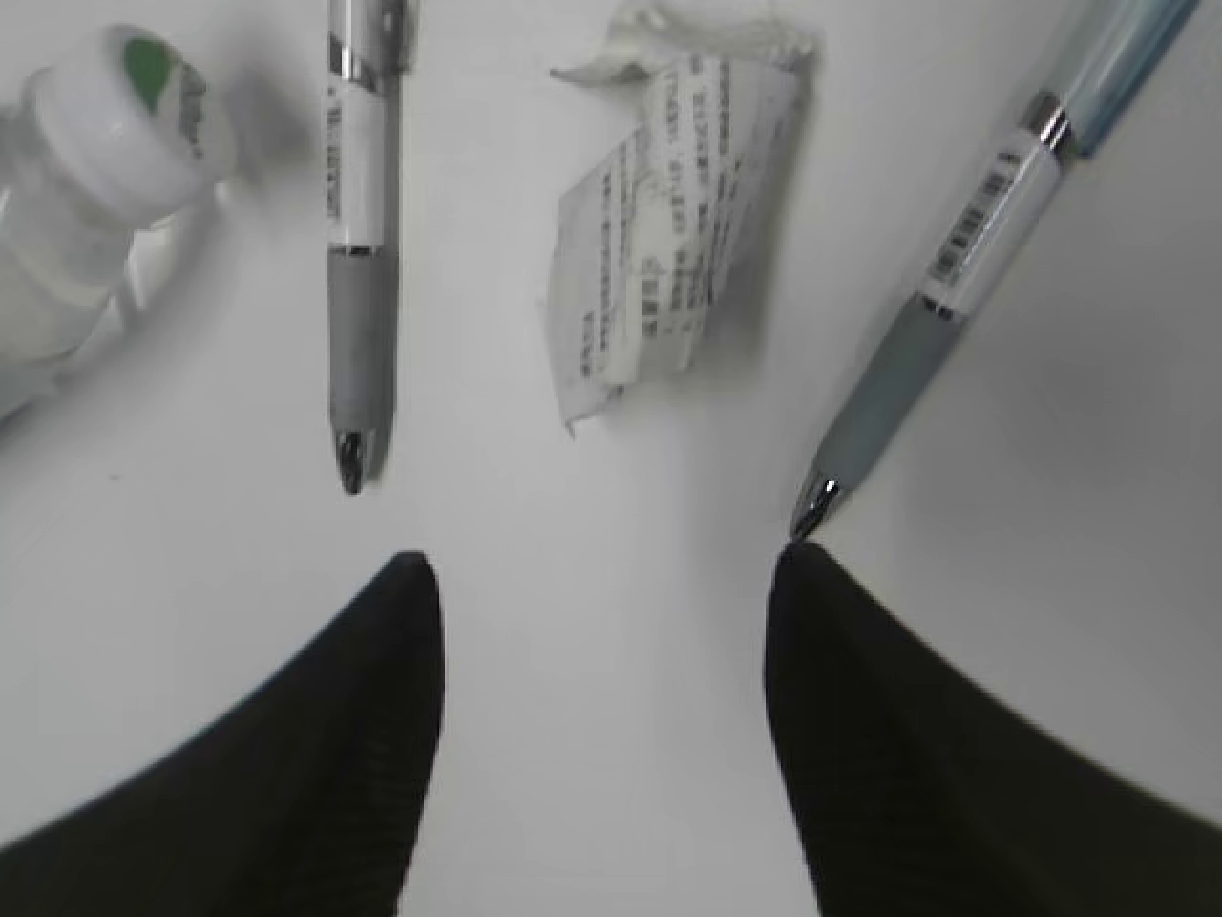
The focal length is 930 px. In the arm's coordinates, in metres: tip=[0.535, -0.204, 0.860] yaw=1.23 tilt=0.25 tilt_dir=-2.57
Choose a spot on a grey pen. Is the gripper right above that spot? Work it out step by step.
Grey pen: pixel (371, 37)
Where the gripper would land: (676, 440)
Gap right in the picture ~ -0.060 m
Gap up in the picture ~ 0.080 m
Picture right, in the arm's axes = (cos(yaw), sin(yaw)) = (cos(1.23), sin(1.23)) = (0.334, 0.942)
Picture up, in the arm's axes = (-sin(yaw), cos(yaw)) = (-0.942, 0.334)
Move = gap right * picture right + gap up * picture up = -0.060 * (0.334, 0.942) + 0.080 * (-0.942, 0.334) = (-0.095, -0.030) m
Target = tip + move = (0.535, -0.204) + (-0.095, -0.030) = (0.440, -0.234) m
Length of the move = sqrt((-0.095)**2 + (-0.030)**2) = 0.100 m
Lined up (within 0.02 m)? 0.100 >= 0.02, so no
